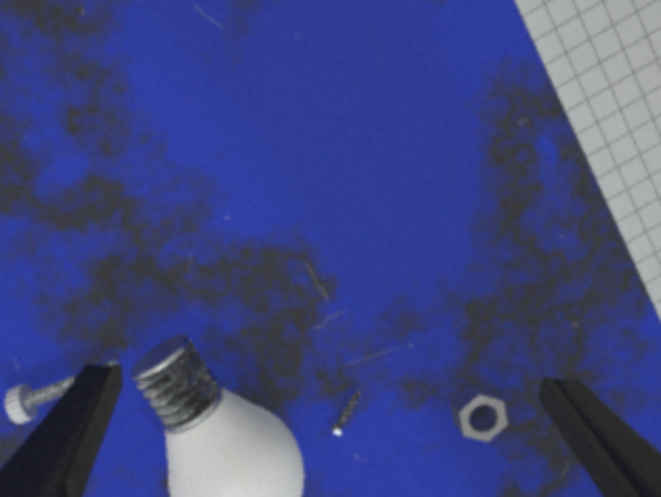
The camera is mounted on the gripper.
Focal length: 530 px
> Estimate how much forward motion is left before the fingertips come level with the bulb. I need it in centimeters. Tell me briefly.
About 5.6 cm along the axis.
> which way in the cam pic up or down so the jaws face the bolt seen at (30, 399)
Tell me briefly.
It's down.
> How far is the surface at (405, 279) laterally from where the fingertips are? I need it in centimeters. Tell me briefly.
4.6 cm right.
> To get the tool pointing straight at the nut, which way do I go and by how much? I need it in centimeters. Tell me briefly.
Approximately 8.3 cm right and 10.4 cm down.
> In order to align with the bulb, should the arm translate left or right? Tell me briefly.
It's left for the bulb.
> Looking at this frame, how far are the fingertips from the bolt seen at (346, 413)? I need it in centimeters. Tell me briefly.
Close to 13.9 cm.
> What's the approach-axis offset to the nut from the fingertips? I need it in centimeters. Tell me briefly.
Estimated 10.0 cm.
